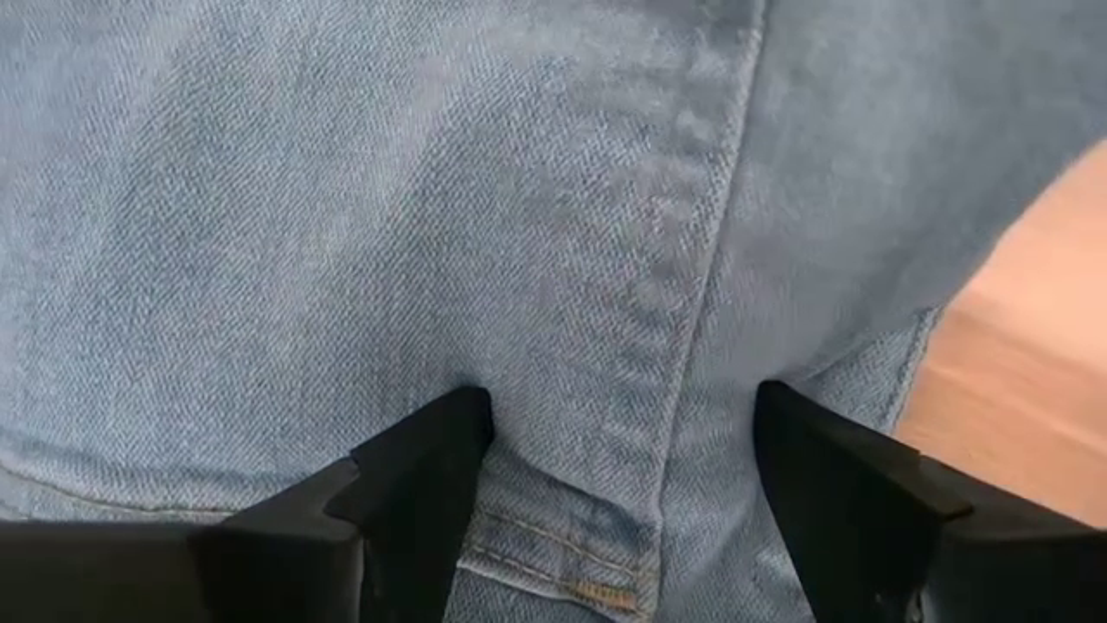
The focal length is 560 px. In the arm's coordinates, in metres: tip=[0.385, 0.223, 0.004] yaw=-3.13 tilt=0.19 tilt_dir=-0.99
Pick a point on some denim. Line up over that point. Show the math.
Denim: at (613, 208)
Where the gripper would land: (613, 408)
Gap right in the image ≈ -0.001 m
Gap up in the image ≈ 0.038 m
Image right, in the arm's axes = (cos(yaw), sin(yaw)) = (cos(-3.13), sin(-3.13)) = (-1.000, -0.012)
Image up, in the arm's axes = (-sin(yaw), cos(yaw)) = (0.012, -1.000)
Move = gap right × image right + gap up × image up = -0.001 × (-1.000, -0.012) + 0.038 × (0.012, -1.000) = (0.001, -0.038) m
Goal = tip + move = (0.385, 0.223) + (0.001, -0.038) = (0.386, 0.185) m
Distance to move = √(0.001² + (-0.038)²) = 0.038 m
Lined up before the move (within 0.02 m)? 0.038 ≥ 0.02, so no
